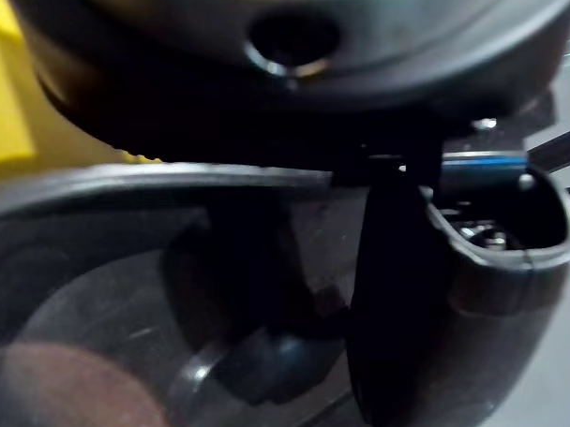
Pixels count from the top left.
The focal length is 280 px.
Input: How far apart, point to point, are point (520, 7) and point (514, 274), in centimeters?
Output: roughly 4.1 cm
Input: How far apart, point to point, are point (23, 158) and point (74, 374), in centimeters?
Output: roughly 5.7 cm
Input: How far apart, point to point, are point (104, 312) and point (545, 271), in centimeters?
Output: roughly 9.1 cm
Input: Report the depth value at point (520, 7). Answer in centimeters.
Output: roughly 4.3 cm
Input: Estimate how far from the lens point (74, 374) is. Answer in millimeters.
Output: roughly 65 mm
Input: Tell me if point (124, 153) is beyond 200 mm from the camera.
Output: no
